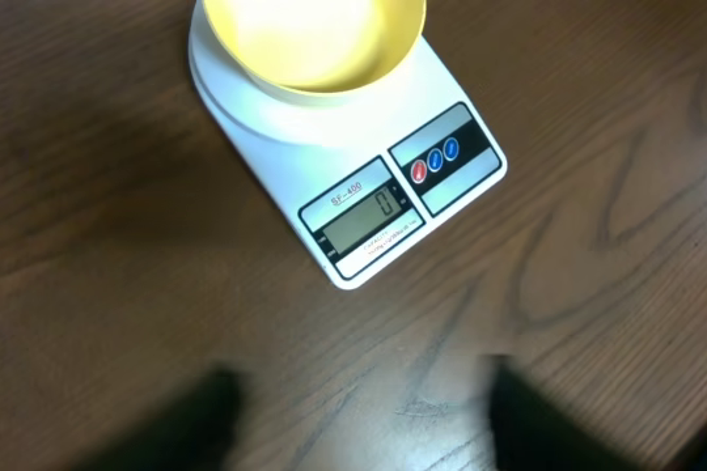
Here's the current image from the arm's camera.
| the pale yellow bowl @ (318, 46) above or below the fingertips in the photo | Above. |
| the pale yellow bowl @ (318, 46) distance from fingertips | 23.2 centimeters. |
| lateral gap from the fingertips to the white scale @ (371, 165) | Right: 0.3 centimeters. |
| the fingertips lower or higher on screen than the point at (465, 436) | Higher. |
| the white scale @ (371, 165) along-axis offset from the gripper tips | 20.2 centimeters. |
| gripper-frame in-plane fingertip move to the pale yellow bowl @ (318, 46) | Left: 3.0 centimeters, up: 6.2 centimeters. |
